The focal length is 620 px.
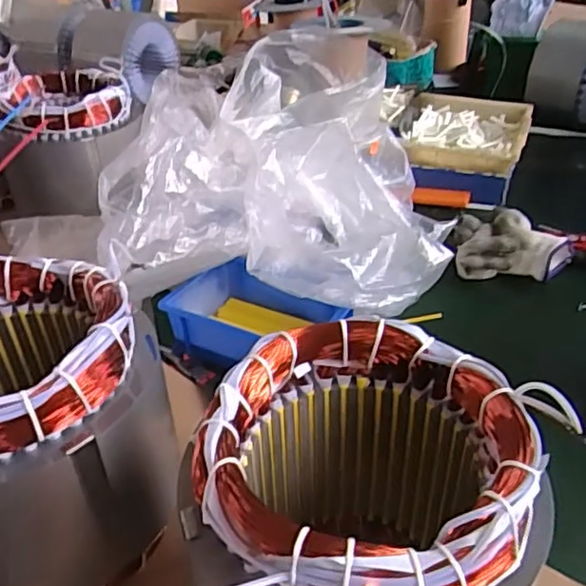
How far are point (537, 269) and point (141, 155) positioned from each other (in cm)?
40.4

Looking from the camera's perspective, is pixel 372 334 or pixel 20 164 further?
pixel 20 164

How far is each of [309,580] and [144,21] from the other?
1.048 m

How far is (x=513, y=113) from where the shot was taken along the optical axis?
851 millimetres

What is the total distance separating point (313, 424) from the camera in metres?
0.316

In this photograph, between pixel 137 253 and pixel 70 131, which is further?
pixel 70 131

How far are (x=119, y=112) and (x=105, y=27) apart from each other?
0.498 m

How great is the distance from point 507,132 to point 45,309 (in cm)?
66.4

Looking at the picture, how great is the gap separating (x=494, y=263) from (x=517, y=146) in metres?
0.203

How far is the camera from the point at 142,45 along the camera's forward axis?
3.548 ft

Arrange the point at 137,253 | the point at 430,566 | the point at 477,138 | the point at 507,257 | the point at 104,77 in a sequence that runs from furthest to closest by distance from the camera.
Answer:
1. the point at 477,138
2. the point at 104,77
3. the point at 507,257
4. the point at 137,253
5. the point at 430,566

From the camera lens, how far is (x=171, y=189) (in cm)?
51.5

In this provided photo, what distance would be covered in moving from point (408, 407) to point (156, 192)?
0.952ft

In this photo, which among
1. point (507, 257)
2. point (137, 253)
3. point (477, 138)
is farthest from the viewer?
point (477, 138)

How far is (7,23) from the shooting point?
3.751ft

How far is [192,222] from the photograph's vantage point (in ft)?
1.731

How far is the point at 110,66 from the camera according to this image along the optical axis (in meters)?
0.712

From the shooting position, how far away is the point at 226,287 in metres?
0.586

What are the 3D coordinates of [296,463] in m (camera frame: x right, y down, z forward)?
(0.002, 0.085, 0.310)

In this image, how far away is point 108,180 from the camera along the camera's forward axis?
595mm

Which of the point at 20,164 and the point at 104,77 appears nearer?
the point at 20,164

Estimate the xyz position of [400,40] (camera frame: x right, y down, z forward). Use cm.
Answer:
(20.0, -46.8, 114.0)

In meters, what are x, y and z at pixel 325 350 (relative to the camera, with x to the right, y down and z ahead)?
(0.016, 0.028, 0.307)
